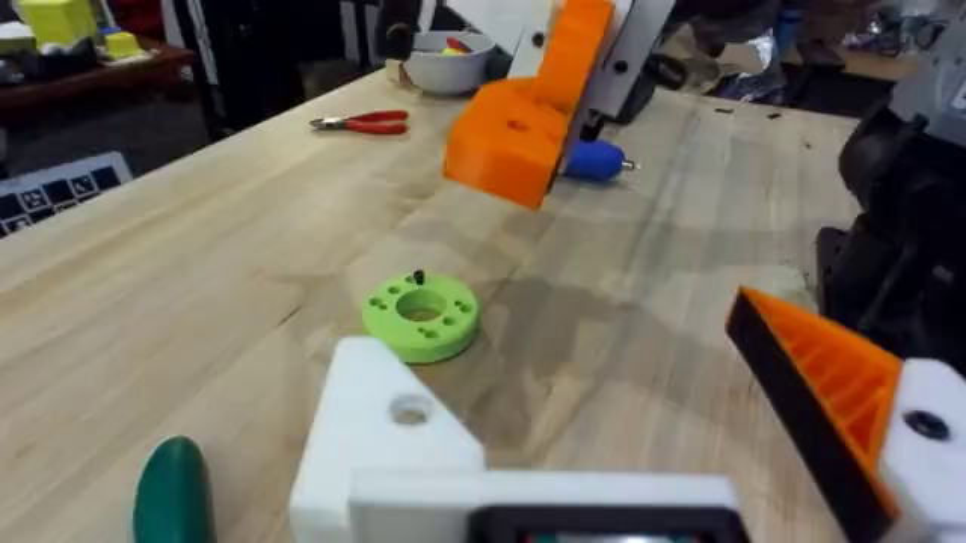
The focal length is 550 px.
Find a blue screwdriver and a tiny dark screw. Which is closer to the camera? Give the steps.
Blue screwdriver: at (595, 160), depth ≈ 61.1 cm
Tiny dark screw: at (418, 278), depth ≈ 43.7 cm
Compare the depths: 43.7 < 61.1
Closer: tiny dark screw
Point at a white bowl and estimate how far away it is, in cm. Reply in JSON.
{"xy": [447, 61], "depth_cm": 80.2}
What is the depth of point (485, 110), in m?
0.204
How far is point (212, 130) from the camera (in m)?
2.624
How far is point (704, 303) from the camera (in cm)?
45.9
